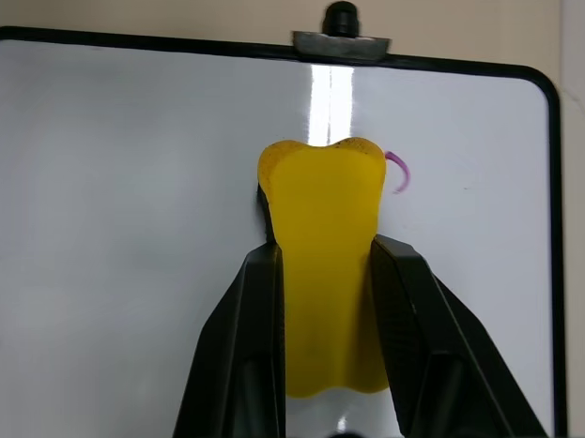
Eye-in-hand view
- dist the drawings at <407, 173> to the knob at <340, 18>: 55mm
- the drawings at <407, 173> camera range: 123mm
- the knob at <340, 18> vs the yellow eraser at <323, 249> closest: the yellow eraser
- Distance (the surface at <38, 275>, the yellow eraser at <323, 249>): 88mm
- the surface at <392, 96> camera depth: 124mm
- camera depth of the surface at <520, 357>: 120mm
